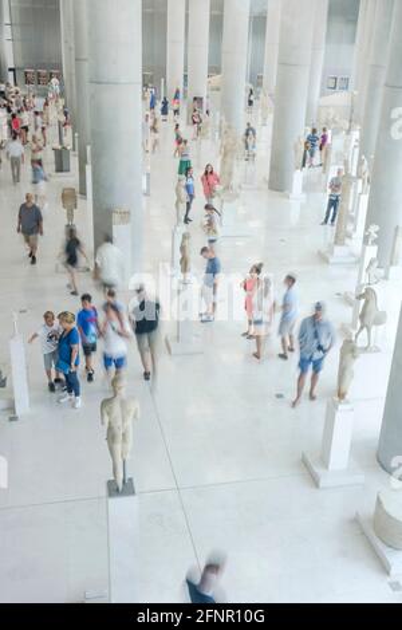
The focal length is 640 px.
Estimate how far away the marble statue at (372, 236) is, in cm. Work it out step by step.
Endpoints: (373, 224), (369, 245)
Actual size ≈ 38.9 cm
Size in pixels = √((373 − 369)² + (245 − 224)²) = 21 px
Depth = focal length × actual size / size in pixels = 640 × 38.9 / 21 = 1185.5 cm
